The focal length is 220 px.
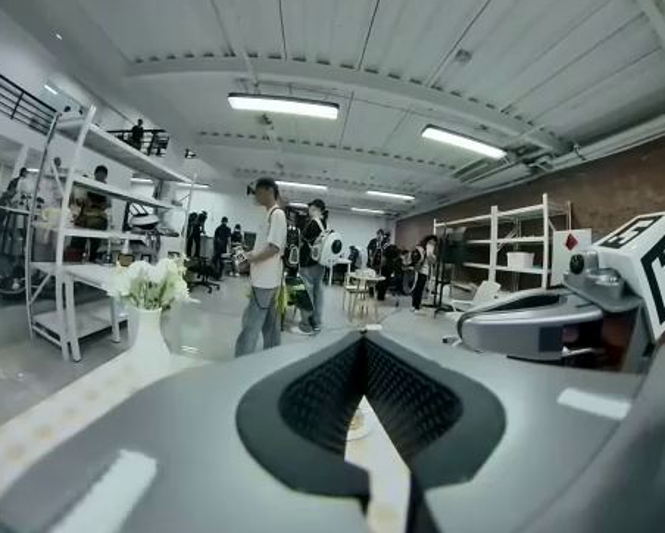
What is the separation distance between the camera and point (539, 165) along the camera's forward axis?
7.160 feet

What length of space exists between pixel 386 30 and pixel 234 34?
52.37 inches

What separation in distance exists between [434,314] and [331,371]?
4222 mm

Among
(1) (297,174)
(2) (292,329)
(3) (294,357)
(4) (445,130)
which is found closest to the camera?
(3) (294,357)

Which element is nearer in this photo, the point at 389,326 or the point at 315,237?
the point at 315,237

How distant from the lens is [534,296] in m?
0.153

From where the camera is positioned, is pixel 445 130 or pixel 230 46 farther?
pixel 445 130

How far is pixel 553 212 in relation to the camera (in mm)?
2112

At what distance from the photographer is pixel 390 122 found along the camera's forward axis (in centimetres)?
256.0

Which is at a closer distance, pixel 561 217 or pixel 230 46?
pixel 230 46

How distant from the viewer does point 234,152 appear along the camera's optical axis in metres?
3.949

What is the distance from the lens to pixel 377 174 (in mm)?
4306

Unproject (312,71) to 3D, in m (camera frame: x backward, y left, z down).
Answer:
(-1.627, 0.246, -1.860)

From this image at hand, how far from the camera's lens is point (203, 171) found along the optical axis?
14.841ft

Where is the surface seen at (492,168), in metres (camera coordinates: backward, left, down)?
(-2.846, -2.652, -1.543)

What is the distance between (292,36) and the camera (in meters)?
1.293

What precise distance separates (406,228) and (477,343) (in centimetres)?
520.9

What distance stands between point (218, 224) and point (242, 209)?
2.212 ft

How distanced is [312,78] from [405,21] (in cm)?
101.1

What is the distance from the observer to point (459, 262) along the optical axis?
12.333ft

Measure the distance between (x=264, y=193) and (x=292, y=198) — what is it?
3.323 metres

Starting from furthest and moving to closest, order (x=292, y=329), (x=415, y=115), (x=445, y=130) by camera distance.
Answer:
1. (x=292, y=329)
2. (x=415, y=115)
3. (x=445, y=130)

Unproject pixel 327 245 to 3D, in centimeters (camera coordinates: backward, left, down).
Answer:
(-256.8, 6.3, -24.6)
